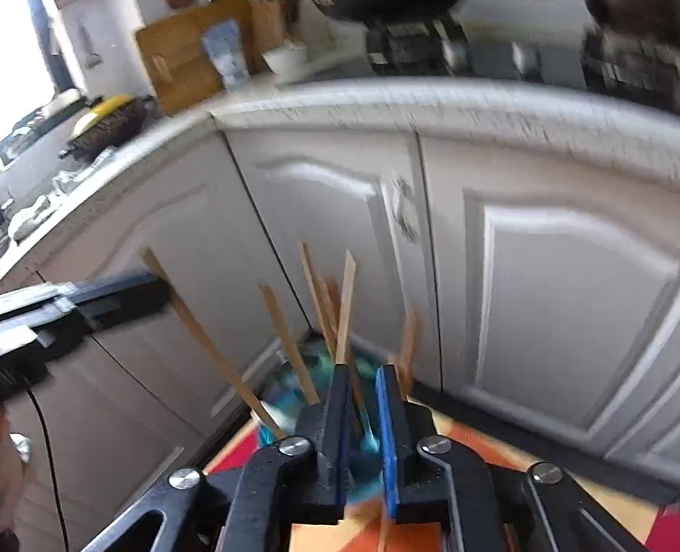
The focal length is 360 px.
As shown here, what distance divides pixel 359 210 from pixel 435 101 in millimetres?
261

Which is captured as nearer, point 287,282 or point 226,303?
point 226,303

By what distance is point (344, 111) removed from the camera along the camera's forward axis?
426 millimetres

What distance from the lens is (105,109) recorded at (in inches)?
27.55

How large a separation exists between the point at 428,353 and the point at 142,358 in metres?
0.631

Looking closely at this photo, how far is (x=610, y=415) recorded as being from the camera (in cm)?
47.8

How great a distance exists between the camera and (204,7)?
2.369 feet

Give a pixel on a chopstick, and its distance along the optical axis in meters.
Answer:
(382, 540), 0.264 meters

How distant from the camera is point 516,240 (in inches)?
16.42

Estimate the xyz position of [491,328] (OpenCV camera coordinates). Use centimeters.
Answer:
(25.7, 8.9, 55.9)

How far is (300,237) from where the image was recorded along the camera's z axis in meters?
0.764

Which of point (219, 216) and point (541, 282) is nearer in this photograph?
point (541, 282)

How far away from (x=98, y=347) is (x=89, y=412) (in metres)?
0.162

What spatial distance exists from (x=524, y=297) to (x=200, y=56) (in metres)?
0.952

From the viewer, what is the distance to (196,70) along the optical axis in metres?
0.783

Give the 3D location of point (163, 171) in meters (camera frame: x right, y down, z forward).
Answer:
(-0.339, -0.200, 0.600)

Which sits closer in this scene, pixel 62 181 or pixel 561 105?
pixel 561 105

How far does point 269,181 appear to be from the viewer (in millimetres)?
689
